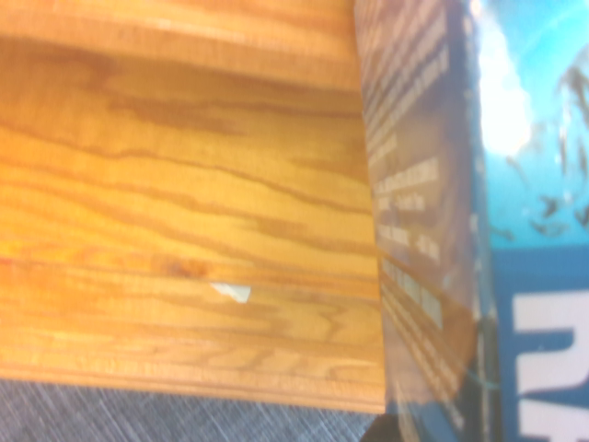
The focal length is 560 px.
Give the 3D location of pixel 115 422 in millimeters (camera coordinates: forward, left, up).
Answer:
(899, 287, -330)

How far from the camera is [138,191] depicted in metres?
0.506

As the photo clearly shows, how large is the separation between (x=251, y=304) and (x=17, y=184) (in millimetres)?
450

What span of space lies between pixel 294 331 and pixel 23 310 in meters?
0.400

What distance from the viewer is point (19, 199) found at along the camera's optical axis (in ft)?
1.609

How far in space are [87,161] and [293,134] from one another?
18.9cm

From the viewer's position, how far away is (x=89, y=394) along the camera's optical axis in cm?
90.1

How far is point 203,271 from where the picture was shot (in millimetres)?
494

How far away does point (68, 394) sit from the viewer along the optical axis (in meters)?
0.898

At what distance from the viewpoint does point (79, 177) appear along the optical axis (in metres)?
0.502

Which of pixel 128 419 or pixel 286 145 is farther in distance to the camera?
pixel 128 419

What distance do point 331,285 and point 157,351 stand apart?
0.431 meters

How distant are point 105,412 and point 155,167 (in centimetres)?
55.7

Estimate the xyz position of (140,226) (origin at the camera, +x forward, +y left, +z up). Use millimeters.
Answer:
(497, 138, -10)

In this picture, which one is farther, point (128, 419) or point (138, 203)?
point (128, 419)

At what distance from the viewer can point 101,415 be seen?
0.898m

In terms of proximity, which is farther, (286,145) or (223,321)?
(223,321)

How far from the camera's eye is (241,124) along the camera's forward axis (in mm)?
527

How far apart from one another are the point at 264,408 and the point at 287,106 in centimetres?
57.8

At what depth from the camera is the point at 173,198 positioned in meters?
0.508

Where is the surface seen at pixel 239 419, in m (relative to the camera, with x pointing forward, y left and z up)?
(0.921, 0.092, -0.335)
